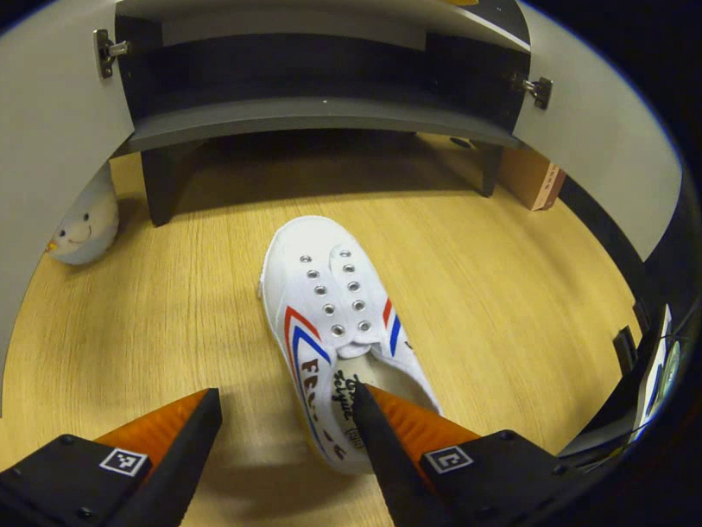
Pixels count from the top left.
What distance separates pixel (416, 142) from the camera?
I'd say 50.5 centimetres.
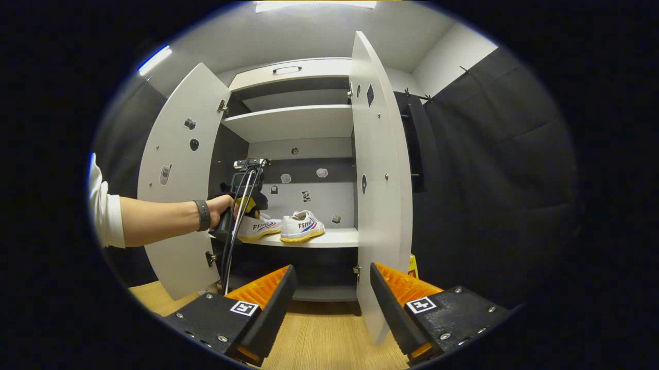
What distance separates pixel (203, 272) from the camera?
I'd say 32.7 centimetres.
